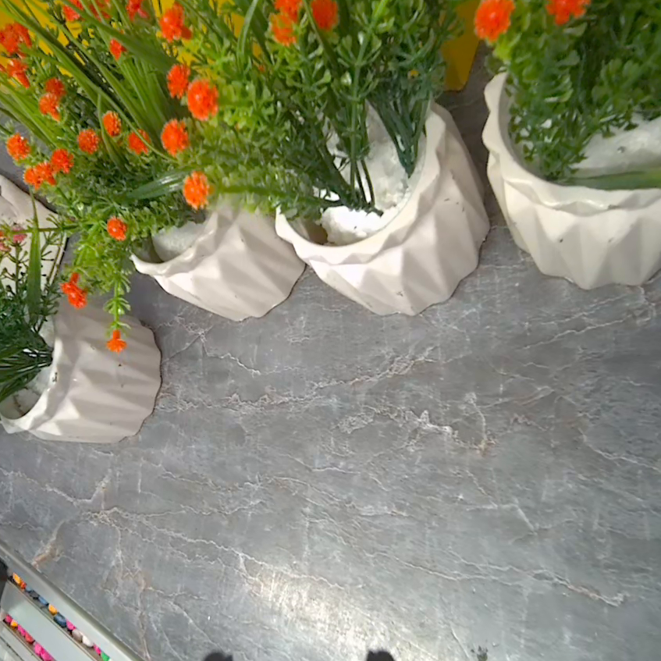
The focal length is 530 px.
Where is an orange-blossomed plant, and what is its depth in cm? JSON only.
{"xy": [300, 54], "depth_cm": 15.5}
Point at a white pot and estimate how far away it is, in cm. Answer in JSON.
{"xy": [399, 271], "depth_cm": 23.2}
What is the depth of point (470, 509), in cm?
25.6
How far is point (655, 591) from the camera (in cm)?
21.5
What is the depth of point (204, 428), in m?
0.35
